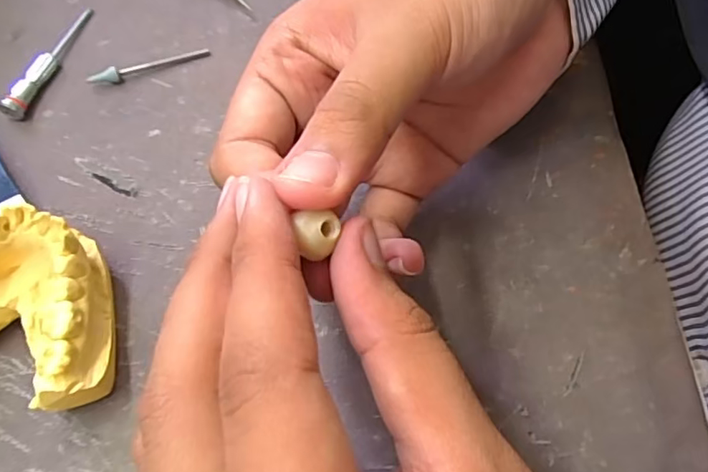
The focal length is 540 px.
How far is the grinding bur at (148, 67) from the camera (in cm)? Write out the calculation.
Edges: (87, 80), (208, 57)
Actual size ≈ 5.1 cm
Size in the image = √((208 - 87)² + (80 - 57)²) = 123 px
Distance = focal length · actual size / size in the image = 540 · 5.1 / 123 = 22.4 cm
